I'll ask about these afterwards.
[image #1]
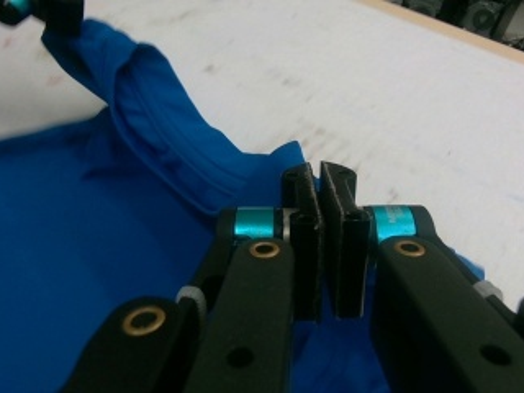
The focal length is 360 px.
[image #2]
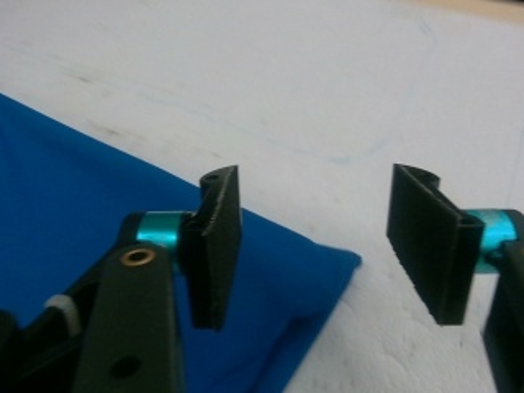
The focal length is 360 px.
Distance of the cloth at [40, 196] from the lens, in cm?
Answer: around 21 centimeters
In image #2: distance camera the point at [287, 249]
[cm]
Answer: around 16 centimeters
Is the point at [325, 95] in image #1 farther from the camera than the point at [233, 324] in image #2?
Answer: yes
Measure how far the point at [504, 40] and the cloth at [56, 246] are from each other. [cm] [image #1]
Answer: around 200 centimeters
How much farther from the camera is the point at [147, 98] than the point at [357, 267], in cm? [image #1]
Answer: around 11 centimeters
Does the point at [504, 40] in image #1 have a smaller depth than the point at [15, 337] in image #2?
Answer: no
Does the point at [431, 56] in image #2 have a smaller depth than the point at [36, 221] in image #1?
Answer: no
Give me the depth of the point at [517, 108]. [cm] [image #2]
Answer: around 22 centimeters
